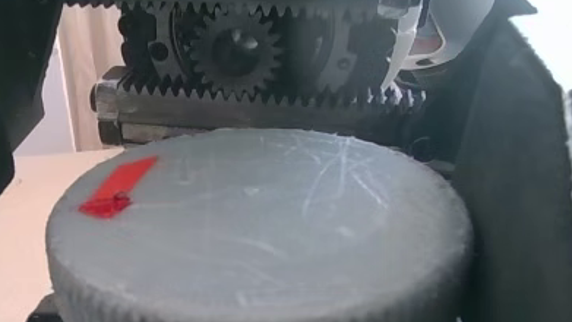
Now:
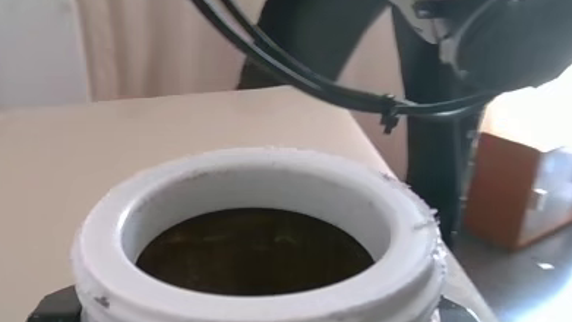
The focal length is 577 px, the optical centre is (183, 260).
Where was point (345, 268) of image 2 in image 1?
moved
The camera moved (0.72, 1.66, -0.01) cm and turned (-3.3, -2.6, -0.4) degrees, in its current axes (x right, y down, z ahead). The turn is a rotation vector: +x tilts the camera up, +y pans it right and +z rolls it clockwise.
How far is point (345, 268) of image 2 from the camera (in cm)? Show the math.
In image 1: it moved, so can't triangulate
Estimated depth ~ 7.7 cm
